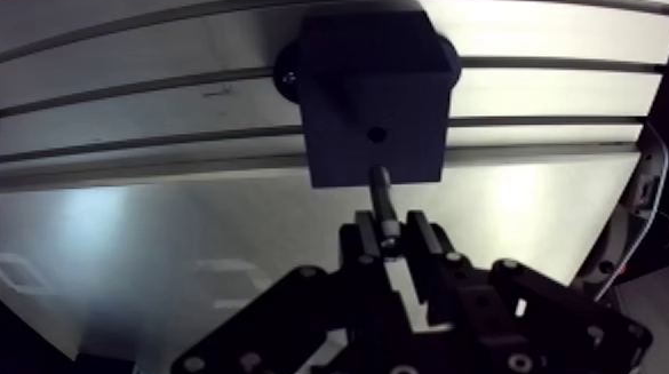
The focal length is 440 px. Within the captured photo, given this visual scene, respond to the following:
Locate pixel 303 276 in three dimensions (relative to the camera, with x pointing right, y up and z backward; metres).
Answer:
(-0.009, -0.026, -0.128)

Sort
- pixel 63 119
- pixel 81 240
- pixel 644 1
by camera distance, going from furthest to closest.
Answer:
pixel 81 240, pixel 63 119, pixel 644 1

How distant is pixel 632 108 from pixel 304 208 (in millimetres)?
285

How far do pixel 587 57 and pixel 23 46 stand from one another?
40.5cm

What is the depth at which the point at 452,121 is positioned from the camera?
30.9cm

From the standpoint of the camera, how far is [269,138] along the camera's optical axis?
1.043ft

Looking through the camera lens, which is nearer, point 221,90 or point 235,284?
point 221,90

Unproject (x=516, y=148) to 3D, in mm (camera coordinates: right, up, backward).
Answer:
(141, 30, -320)

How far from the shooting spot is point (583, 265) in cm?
43.0

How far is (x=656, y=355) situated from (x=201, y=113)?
283.0 cm

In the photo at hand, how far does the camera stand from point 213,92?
28.5 centimetres

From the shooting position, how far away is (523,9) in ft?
0.782

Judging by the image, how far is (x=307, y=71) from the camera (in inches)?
8.01

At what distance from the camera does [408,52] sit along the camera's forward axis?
0.688 ft

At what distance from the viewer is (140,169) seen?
1.097 ft

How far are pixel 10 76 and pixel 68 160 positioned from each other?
0.094 m

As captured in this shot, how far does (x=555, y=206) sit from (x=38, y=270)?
1.881 feet

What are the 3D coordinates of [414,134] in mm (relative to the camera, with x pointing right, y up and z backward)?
(41, 27, -223)

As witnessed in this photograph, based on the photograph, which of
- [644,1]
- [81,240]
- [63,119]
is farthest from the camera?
[81,240]

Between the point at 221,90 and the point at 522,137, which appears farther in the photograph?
the point at 522,137

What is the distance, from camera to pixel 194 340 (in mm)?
560

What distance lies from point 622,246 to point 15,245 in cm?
66.8

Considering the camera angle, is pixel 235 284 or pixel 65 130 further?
pixel 235 284
